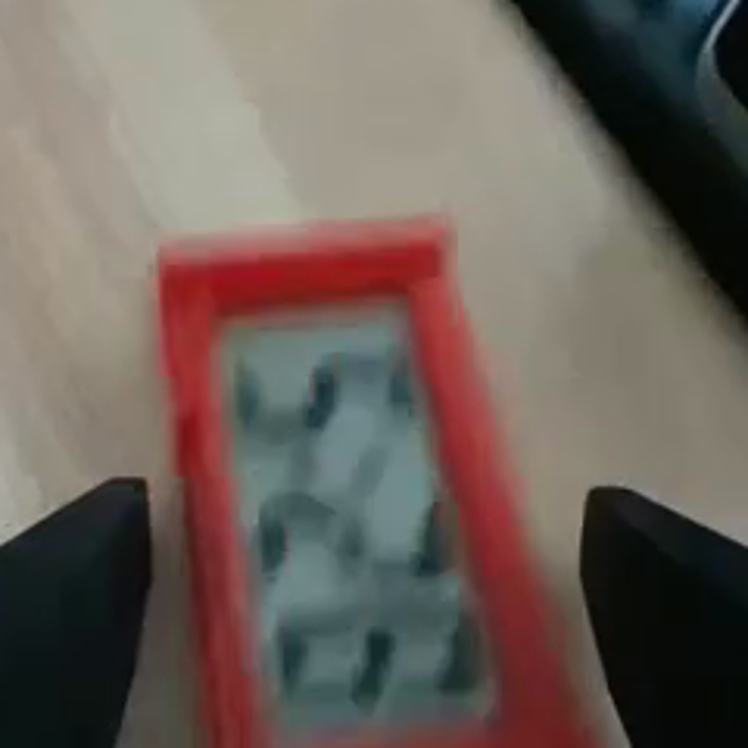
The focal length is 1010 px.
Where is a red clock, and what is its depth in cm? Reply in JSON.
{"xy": [394, 715], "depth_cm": 9.4}
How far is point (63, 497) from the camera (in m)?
0.117
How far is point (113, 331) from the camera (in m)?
0.129
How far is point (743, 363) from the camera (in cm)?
13.2
